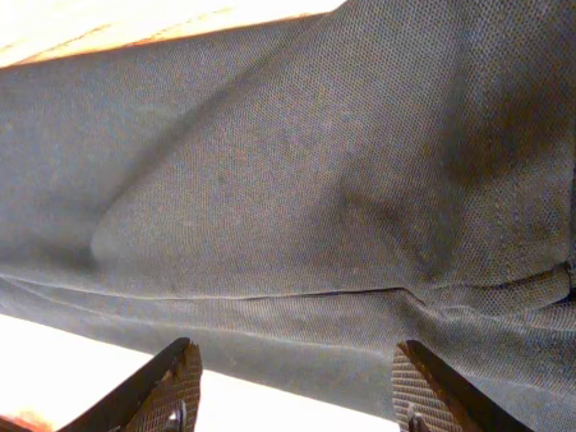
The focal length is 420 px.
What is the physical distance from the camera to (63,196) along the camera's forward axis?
0.216 meters

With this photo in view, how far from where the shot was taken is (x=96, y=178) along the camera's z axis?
0.203 metres

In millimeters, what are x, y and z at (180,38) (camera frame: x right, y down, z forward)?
(-40, -66, 155)

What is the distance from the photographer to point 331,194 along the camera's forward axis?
14.7cm

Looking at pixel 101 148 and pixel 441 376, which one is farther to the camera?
pixel 101 148

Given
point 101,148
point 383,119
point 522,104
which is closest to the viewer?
point 522,104

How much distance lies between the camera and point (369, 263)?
0.480ft

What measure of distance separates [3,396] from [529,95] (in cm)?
59.4

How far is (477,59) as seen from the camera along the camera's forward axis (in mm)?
109

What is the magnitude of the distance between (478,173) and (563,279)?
0.129ft

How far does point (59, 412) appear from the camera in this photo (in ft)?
1.394

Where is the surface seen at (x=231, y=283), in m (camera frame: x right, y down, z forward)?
(-0.023, 0.028, 0.174)

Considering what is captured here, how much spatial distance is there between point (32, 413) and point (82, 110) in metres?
0.429

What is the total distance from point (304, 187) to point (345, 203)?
1.6 cm

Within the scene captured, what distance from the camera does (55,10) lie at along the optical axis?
0.575 ft

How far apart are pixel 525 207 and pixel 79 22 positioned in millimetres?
183

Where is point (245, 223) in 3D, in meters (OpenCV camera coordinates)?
(-0.016, 0.003, 0.163)

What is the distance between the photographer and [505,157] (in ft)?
0.383

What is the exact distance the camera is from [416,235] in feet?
0.451

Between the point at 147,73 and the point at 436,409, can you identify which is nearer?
the point at 436,409

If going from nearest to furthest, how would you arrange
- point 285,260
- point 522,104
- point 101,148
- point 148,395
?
1. point 148,395
2. point 522,104
3. point 285,260
4. point 101,148

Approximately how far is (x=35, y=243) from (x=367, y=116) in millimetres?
204

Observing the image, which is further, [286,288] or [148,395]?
[286,288]
